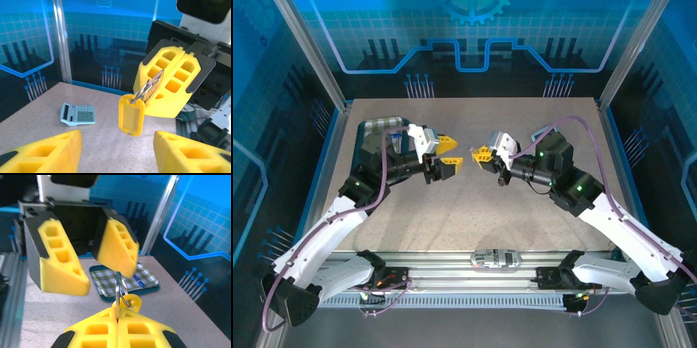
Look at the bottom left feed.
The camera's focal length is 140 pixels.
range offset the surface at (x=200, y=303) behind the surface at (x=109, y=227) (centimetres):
49
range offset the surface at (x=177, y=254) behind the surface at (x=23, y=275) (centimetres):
17
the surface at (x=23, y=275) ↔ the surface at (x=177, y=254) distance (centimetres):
74
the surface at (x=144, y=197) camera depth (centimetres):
74
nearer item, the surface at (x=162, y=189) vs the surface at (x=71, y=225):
surface at (x=71, y=225)
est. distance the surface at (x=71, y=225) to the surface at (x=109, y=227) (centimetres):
4
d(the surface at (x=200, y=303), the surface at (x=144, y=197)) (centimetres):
59
